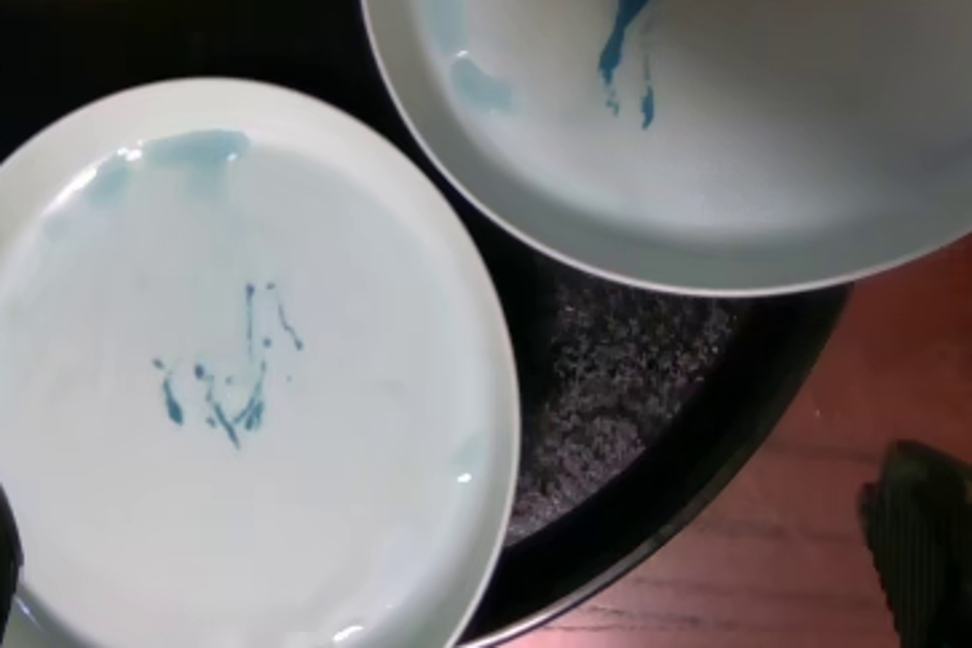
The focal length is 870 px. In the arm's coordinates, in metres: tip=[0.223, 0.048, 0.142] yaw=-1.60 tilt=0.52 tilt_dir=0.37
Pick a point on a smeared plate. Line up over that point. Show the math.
Smeared plate: pixel (202, 349)
Going straight down, the gripper lands at: (537, 361)
Error right in the picture ≈ -0.095 m
Error up in the picture ≈ 0.001 m
Picture right, in the arm's axes = (cos(yaw), sin(yaw)) = (cos(-1.60), sin(-1.60)) = (-0.029, -1.000)
Picture up, in the arm's axes = (-sin(yaw), cos(yaw)) = (1.000, -0.029)
Move = error right · picture right + error up · picture up = -0.095 · (-0.029, -1.000) + 0.001 · (1.000, -0.029) = (0.004, 0.095) m
New position = tip + move = (0.223, 0.048) + (0.004, 0.095) = (0.227, 0.143) m
Length of the move = √(0.004² + 0.095²) = 0.095 m
Lined up before the move (within 0.02 m)? 0.095 ≥ 0.02, so no
